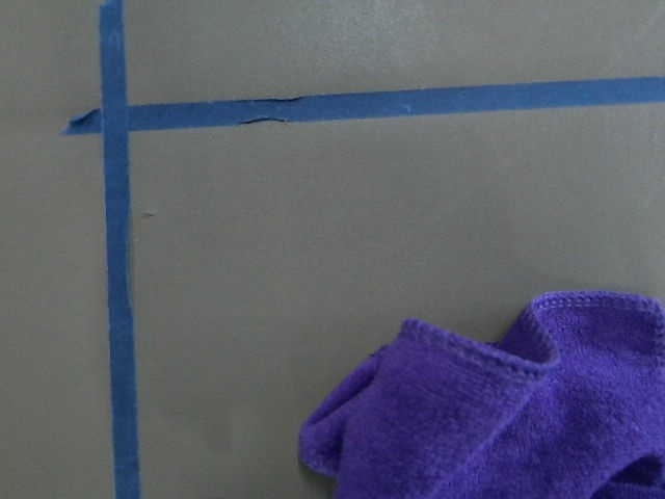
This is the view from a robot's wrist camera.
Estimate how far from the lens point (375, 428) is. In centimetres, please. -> 15.2cm
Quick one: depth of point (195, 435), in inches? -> 7.2in
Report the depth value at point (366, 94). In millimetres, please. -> 186mm
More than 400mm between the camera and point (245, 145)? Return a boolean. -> False
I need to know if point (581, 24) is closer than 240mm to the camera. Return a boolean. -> True
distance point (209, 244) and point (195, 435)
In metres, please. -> 0.073m
